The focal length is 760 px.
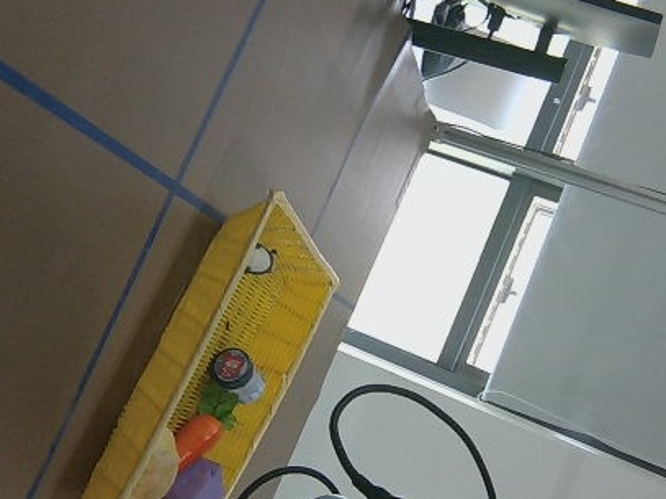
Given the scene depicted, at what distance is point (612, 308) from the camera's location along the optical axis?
2.525 m

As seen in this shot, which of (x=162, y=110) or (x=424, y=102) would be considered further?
(x=424, y=102)

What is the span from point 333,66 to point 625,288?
190.9 centimetres

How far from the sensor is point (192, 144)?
27.82 inches

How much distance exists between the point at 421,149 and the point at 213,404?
720mm

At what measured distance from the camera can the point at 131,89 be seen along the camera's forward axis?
0.599 metres

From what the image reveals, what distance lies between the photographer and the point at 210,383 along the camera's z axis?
0.920 metres

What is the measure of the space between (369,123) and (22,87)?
0.681 m

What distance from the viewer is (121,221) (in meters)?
0.650

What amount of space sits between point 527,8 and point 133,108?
63.9 centimetres

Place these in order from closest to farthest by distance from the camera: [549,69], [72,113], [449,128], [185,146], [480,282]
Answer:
[72,113]
[185,146]
[549,69]
[449,128]
[480,282]

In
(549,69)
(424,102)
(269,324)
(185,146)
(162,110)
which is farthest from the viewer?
(424,102)

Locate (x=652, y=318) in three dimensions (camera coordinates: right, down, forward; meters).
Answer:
(1.063, 0.229, 2.487)

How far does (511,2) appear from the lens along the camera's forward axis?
1.029 metres

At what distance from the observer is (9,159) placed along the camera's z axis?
1.670ft

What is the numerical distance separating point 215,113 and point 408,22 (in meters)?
0.496

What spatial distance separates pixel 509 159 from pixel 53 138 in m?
1.017

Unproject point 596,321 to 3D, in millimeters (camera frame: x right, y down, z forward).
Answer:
(890, 243, 2529)

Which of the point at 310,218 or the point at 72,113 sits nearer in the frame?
the point at 72,113

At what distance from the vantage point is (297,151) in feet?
3.047

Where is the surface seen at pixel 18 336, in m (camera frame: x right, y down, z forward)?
(-0.237, 0.066, 0.580)

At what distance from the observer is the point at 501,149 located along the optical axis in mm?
1411

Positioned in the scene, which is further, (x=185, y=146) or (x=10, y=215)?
(x=185, y=146)
